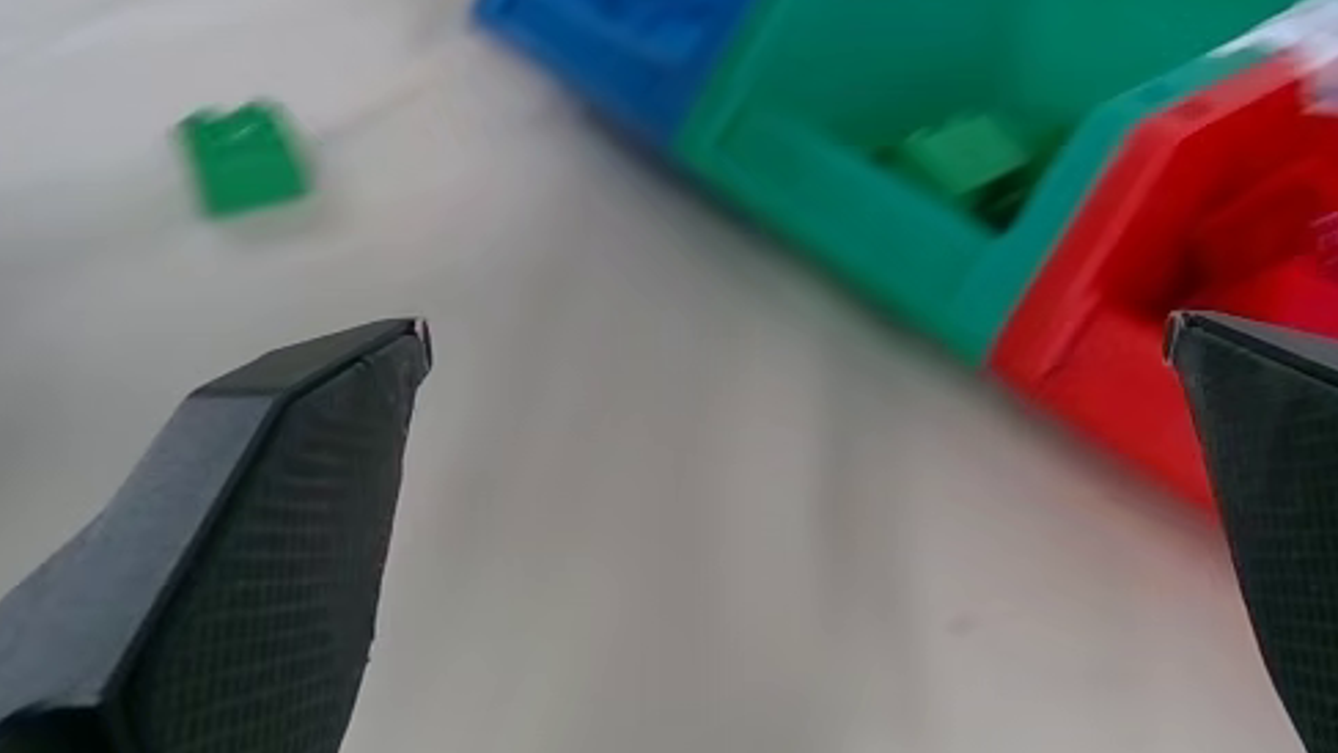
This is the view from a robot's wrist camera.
A gripper closing on the green block seen at (245, 152) needs an opening of about 31 mm.
The image puts the green block seen at (245, 152) at a depth of 319 mm.
